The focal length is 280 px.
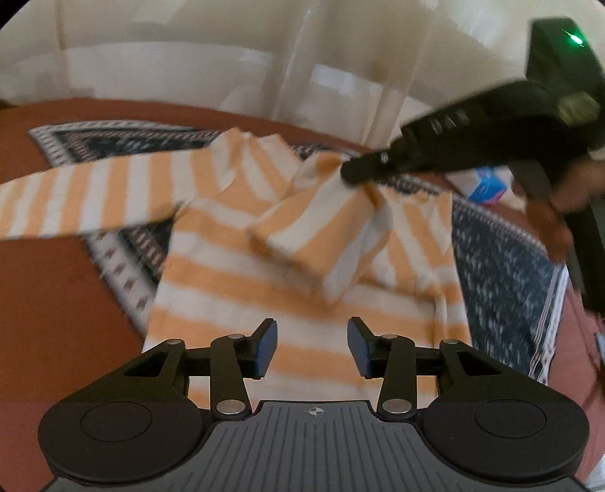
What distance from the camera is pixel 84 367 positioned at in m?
0.15

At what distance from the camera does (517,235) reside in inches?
19.15

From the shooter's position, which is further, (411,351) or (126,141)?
(126,141)

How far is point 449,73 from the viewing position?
14.44 inches

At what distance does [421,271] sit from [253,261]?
7.22 inches

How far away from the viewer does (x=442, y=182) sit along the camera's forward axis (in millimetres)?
498

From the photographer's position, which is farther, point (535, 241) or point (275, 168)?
point (535, 241)

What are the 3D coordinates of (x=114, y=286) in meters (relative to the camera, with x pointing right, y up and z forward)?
(-0.163, -0.025, 0.193)

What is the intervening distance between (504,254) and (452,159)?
0.40 m

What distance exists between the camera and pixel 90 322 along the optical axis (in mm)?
168

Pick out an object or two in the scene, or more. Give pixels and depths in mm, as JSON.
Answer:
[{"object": "striped shirt", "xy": [303, 288], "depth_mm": 248}]

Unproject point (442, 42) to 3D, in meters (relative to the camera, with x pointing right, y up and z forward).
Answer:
(0.207, 0.338, 0.321)

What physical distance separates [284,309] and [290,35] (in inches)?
14.89

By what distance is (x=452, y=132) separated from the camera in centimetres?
10.7

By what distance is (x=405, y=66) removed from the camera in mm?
367

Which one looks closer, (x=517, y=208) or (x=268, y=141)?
(x=268, y=141)

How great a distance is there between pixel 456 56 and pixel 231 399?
1.717 ft

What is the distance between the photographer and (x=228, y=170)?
30.3 centimetres
